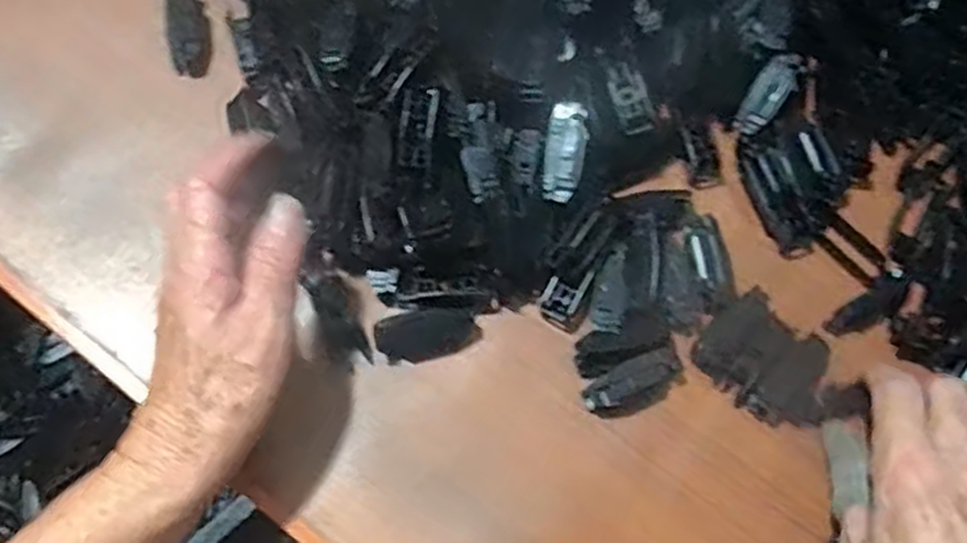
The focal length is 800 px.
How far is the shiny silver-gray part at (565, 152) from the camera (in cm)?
38.9
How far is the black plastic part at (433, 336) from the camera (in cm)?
39.1
